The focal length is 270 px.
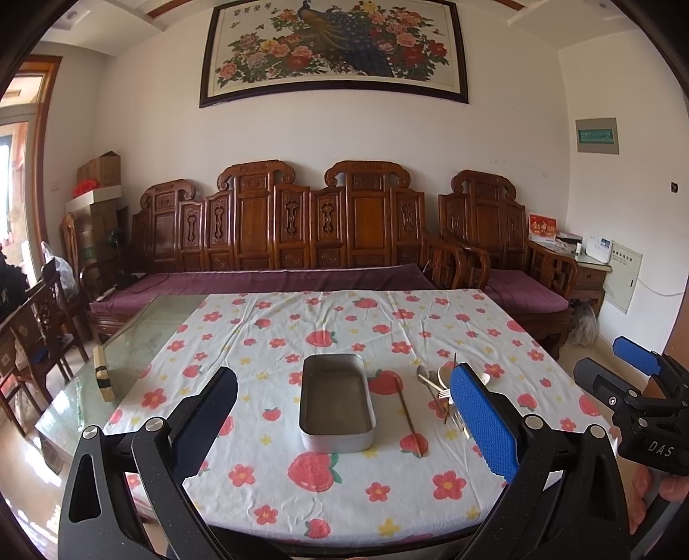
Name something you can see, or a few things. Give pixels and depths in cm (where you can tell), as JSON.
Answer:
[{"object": "single brown chopstick", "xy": [408, 415], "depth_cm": 44.8}, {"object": "small wooden block", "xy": [103, 374]}, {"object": "empty rectangular metal tin", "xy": [336, 402], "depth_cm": 48.5}, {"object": "glass table", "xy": [142, 340]}]

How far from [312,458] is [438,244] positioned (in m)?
1.162

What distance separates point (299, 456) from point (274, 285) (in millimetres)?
1034

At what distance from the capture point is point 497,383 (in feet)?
1.649

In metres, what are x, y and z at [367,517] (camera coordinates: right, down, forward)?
(0.032, 0.309, 0.268)

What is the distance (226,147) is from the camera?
142.2 centimetres

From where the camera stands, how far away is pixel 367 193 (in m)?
1.509

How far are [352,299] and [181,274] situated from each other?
125.6 cm

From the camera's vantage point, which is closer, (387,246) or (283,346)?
(283,346)

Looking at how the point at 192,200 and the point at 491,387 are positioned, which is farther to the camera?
the point at 192,200

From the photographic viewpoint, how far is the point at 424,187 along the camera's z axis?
60.76 inches

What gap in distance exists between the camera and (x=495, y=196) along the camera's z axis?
1.497m

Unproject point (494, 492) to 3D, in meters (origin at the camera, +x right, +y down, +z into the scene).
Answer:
(0.232, 0.307, 0.272)

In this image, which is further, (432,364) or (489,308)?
(489,308)

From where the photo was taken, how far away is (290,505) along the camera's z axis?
0.284m

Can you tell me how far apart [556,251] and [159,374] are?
6.752 feet

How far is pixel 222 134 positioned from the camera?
4.543 ft

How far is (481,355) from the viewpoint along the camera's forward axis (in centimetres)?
60.5
